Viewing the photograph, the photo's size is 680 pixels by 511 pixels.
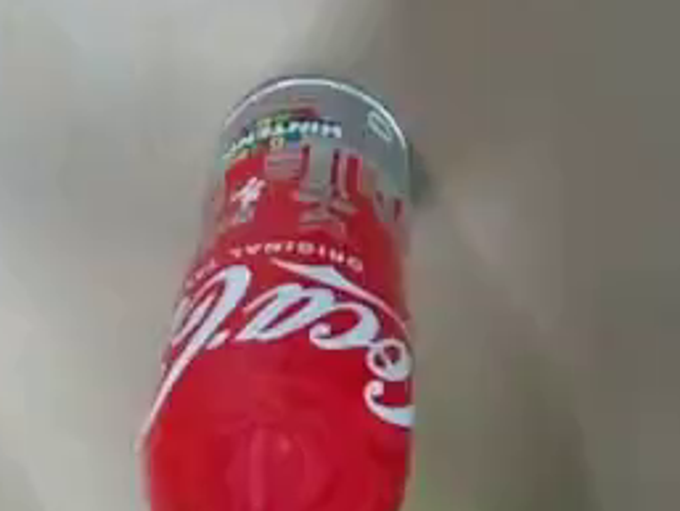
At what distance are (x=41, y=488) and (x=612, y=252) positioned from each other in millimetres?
212

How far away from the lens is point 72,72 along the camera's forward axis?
26.9cm

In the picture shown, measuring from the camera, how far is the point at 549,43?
0.260m

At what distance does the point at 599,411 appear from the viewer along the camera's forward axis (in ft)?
1.069

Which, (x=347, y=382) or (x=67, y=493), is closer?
(x=347, y=382)

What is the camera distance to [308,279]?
189mm

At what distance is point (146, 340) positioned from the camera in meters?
0.318

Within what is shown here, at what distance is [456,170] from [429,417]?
0.090 m

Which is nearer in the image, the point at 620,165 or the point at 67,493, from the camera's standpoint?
the point at 620,165

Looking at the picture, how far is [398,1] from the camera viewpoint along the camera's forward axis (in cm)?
25.5

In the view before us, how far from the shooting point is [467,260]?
0.972 feet

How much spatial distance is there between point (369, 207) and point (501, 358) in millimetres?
112

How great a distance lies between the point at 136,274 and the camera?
30.4 centimetres

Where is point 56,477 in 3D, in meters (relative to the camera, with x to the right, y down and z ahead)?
(-0.101, 0.079, 0.355)

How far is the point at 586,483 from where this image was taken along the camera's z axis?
0.344m

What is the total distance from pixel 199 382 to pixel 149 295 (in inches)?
5.55

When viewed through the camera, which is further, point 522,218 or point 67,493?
point 67,493

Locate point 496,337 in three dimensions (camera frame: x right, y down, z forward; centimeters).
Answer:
(4.7, 2.5, 31.1)

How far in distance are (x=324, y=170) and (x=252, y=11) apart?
0.055m

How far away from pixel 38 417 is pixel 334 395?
0.200m

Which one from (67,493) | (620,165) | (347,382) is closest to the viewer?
(347,382)

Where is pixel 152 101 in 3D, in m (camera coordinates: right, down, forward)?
(-0.049, -0.040, 0.273)

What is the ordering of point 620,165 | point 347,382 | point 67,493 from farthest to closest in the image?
point 67,493 → point 620,165 → point 347,382
